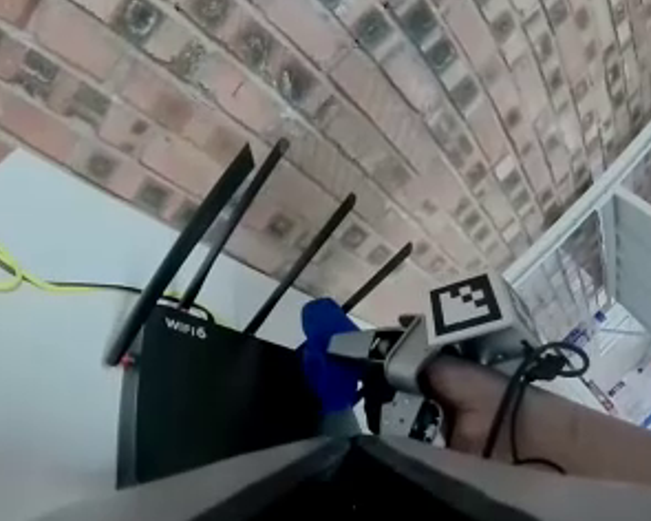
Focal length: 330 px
Relative to the camera, the cloth located at (x=318, y=341) sits at a depth of 13.9 in.
The distance between the lens and the router located at (x=210, y=400) is 10.2 in.
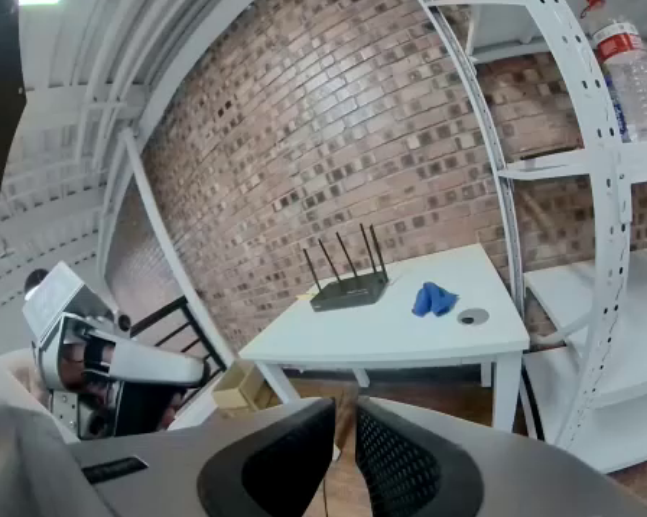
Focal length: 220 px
Relative to the camera, the router located at (x=350, y=292) sits at a depth of 28.0 in.
The distance between the lens and the spot at pixel (x=485, y=168) is 26.9 in.
